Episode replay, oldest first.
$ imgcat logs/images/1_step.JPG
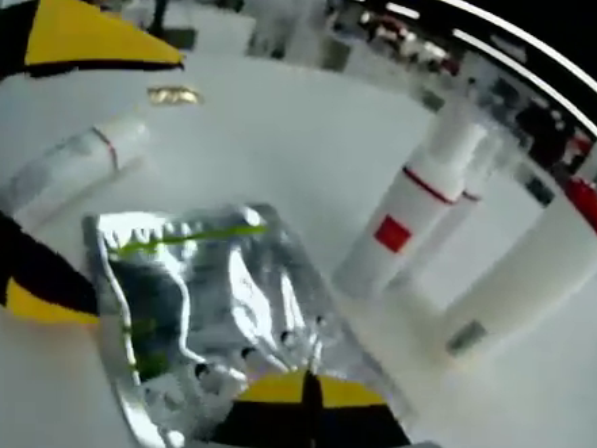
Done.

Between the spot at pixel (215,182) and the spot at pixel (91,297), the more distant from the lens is the spot at pixel (215,182).
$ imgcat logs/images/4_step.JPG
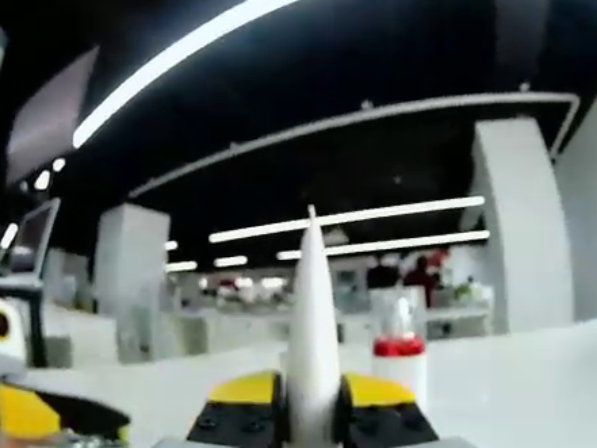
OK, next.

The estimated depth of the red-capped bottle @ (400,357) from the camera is 7 inches.
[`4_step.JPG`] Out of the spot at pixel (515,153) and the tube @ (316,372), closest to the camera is the tube @ (316,372).
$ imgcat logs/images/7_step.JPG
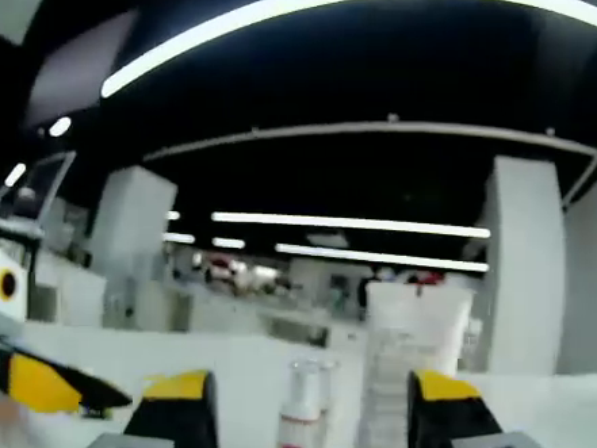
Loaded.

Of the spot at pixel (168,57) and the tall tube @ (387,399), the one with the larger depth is the spot at pixel (168,57).
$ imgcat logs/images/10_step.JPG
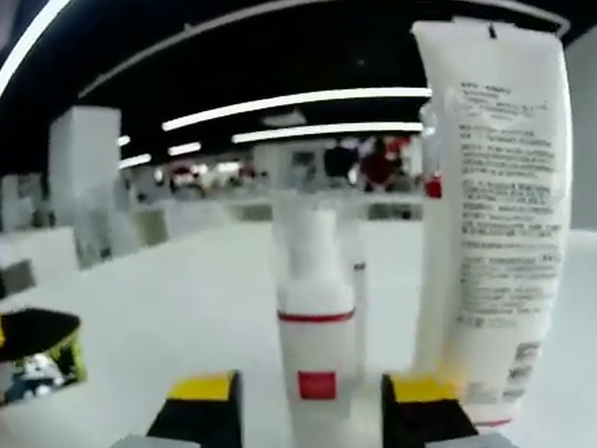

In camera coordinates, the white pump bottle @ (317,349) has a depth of 4 inches.
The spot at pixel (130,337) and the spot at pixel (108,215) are 149 inches apart.
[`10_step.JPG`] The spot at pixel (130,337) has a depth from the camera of 9 inches.
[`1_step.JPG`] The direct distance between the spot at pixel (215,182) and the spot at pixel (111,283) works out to 4 inches.
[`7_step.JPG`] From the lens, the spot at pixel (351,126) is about 107 inches away.
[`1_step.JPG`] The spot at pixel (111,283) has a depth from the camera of 5 inches.
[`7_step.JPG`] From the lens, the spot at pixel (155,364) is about 17 inches away.
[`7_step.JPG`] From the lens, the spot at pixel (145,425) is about 2 inches away.
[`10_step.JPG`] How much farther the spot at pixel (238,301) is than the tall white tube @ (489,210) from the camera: 10 inches.
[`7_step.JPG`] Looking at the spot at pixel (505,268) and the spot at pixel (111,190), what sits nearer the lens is the spot at pixel (505,268).
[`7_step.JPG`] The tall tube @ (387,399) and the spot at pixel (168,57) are 103 inches apart.
